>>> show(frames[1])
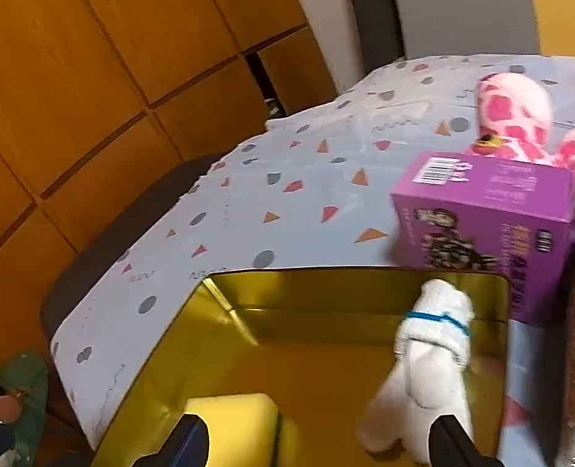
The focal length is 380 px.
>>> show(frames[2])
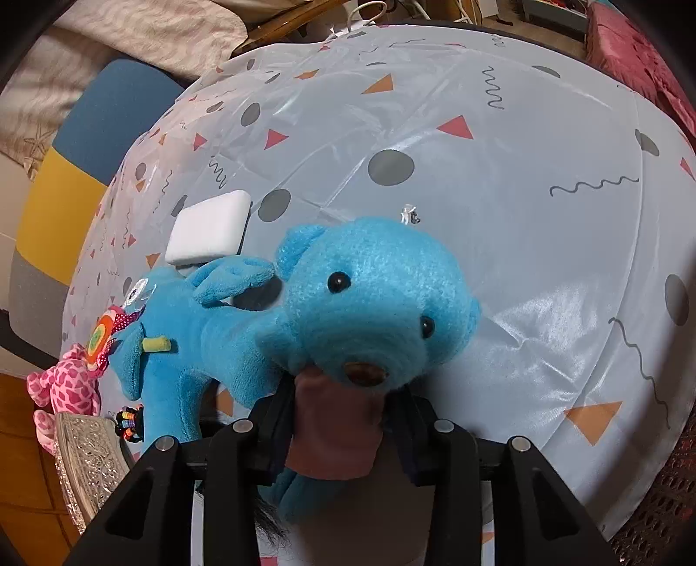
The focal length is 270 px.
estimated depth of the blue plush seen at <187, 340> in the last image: 0.123 m
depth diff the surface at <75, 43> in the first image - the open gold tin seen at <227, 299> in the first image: 0.411 m
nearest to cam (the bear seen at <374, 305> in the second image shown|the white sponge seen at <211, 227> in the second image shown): the bear
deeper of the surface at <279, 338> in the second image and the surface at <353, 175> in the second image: the surface at <353, 175> in the second image
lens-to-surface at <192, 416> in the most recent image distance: 0.124 m
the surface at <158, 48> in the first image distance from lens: 0.953 m
